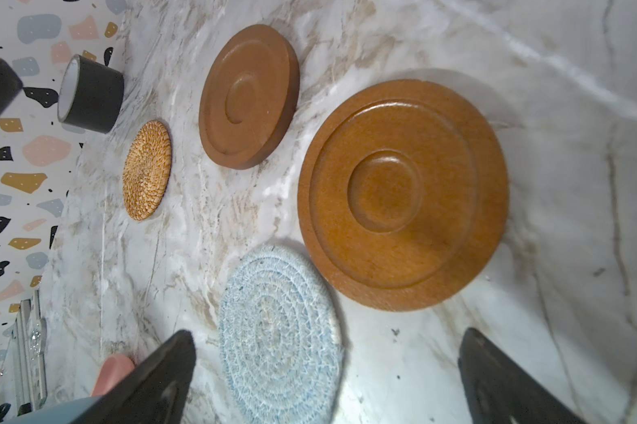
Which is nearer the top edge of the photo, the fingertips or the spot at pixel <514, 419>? the fingertips
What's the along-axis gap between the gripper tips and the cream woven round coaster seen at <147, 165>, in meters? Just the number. 0.225
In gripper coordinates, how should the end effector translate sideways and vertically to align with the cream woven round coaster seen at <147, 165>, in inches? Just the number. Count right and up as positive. -7.8, -1.2
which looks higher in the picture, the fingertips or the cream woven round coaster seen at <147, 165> the cream woven round coaster seen at <147, 165>
